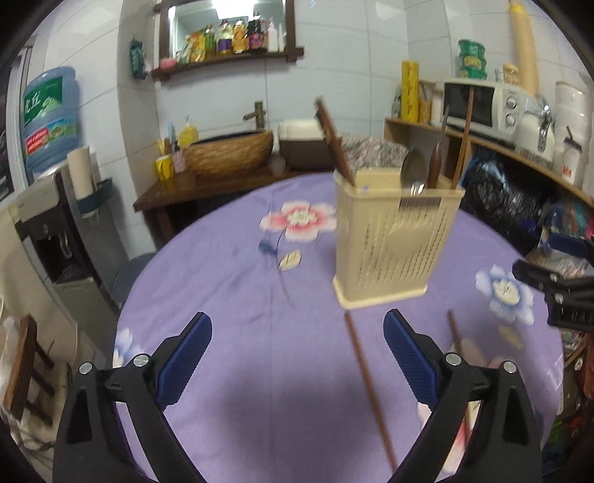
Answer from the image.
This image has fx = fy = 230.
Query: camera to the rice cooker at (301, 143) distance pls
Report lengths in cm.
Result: approx. 69.2 centimeters
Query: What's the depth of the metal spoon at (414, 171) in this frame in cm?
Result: approx. 23.7 centimeters
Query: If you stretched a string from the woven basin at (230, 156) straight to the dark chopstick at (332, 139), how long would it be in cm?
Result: approx. 64.8 centimeters
